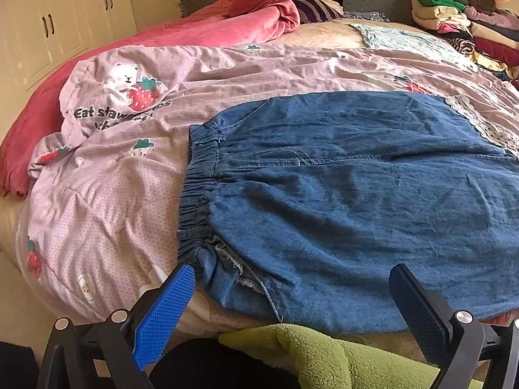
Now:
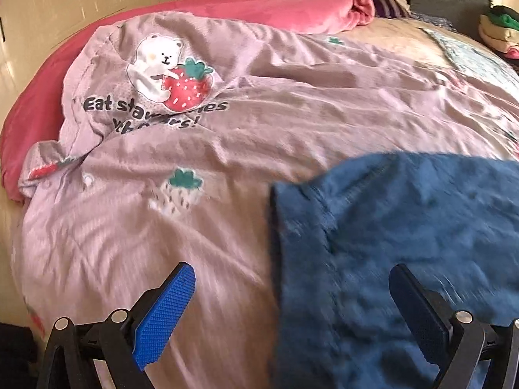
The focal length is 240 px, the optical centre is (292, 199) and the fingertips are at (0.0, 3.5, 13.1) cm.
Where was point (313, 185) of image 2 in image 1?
[211, 121]
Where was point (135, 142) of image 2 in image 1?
[111, 132]
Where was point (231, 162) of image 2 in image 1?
[171, 129]
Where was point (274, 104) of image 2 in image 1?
[200, 94]
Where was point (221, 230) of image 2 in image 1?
[162, 159]
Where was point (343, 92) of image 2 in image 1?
[247, 77]
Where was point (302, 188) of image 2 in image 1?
[205, 124]
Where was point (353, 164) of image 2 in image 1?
[238, 108]
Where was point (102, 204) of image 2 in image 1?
[90, 169]
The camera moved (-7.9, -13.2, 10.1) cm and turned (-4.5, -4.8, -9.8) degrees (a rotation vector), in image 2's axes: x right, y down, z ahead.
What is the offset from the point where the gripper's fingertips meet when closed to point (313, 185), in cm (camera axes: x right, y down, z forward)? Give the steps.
Match in image 1: (211, 121)
Lens distortion: too large to triangulate
Depth ≈ 19.6 cm
Right of the camera = (x - centre x) × depth / focal length = (313 - 292) × 19.6 / 240 = 1.7 cm
Down from the camera = (y - centre y) × depth / focal length = (185 - 199) × 19.6 / 240 = -1.1 cm
From the fingertips = (right, down, depth) - fingertips = (1.7, -1.1, 19.6) - (0.0, 3.5, 13.1) = (1.7, -4.6, 6.5) cm
Between the fingers? no
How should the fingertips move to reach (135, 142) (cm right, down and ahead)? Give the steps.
Match in image 1: (111, 132)
Lens distortion: too large to triangulate
Depth ≈ 25.1 cm
Right of the camera ≈ -19.9 cm
Down from the camera ≈ -7.3 cm
From the fingertips = (right, down, depth) - fingertips = (-19.9, -7.3, 25.1) - (0.0, 3.5, 13.1) = (-19.9, -10.8, 12.0) cm
Between the fingers? no
